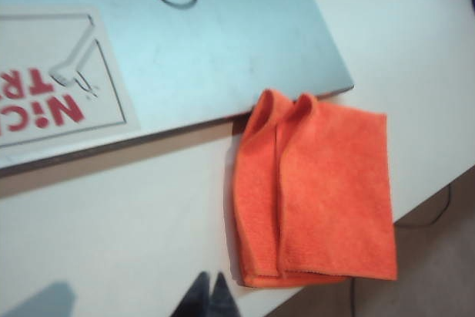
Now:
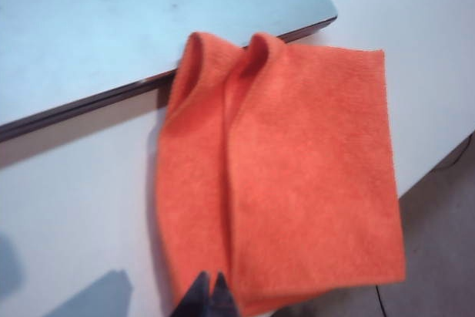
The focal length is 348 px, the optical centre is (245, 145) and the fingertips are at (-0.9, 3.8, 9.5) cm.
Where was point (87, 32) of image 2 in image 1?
[199, 80]
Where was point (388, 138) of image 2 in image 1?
[387, 176]
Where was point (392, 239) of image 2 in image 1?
[388, 248]
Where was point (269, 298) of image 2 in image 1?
[304, 272]
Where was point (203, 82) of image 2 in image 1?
[270, 121]
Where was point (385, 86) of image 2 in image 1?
[386, 139]
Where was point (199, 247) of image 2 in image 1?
[257, 231]
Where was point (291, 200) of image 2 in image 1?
[320, 208]
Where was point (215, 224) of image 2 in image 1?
[268, 218]
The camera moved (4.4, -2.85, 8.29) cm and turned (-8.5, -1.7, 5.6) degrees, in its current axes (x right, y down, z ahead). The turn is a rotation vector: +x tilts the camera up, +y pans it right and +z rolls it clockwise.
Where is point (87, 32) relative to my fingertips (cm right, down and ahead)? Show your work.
Match in image 1: (199, 80)
Lens distortion: small
Without the rotation = (199, 80) rotated by (8.5, 1.7, -5.6) degrees = (199, 30)
Shift in x = 199 − 87 = 112 px
Pixels from centre = 199 − 245 = -46 px
Depth = (focal length × move right − pixels from centre × move ahead) ÷ shift = (348 × 4.4 − (-46) × 8.29) ÷ 112 = (1531.2 − (-381.34)) ÷ 112 = 1912.54 ÷ 112 = 17.1 cm
Right of the camera = (x − centre x) × depth ÷ focal length = (87 − 245) × 17.1 ÷ 348 = -7.8 cm
Down from the camera = (y − centre y) × depth ÷ focal length = (32 − 145) × 17.1 ÷ 348 = -5.6 cm
Offset = (right, down, depth) − fingertips = (-7.8, -5.6, 17.1) − (-0.9, 3.8, 9.5) = (-6.9, -9.4, 7.6) cm
Between the fingers? no
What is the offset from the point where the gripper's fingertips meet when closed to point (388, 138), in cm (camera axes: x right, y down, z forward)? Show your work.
Match in image 1: (387, 176)
Lens distortion: small
Without the rotation = (387, 176) rotated by (8.5, 1.7, -5.6) degrees = (399, 110)
Shift in y = 110 − 138 = -28 px
Pixels from centre = 110 − 145 = -35 px
Depth = (focal length × move down − pixels from centre × move ahead) ÷ shift = (348 × (-2.85) − (-35) × 8.29) ÷ (-28) = (-991.8 − (-290.15)) ÷ (-28) = -701.65 ÷ (-28) = 25.1 cm
Right of the camera = (x − centre x) × depth ÷ focal length = (388 − 245) × 25.1 ÷ 348 = 10.3 cm
Down from the camera = (y − centre y) × depth ÷ focal length = (138 − 145) × 25.1 ÷ 348 = -0.5 cm
Offset = (right, down, depth) − fingertips = (10.3, -0.5, 25.1) − (-0.9, 3.8, 9.5) = (11.2, -4.3, 15.6) cm
Between the fingers? no
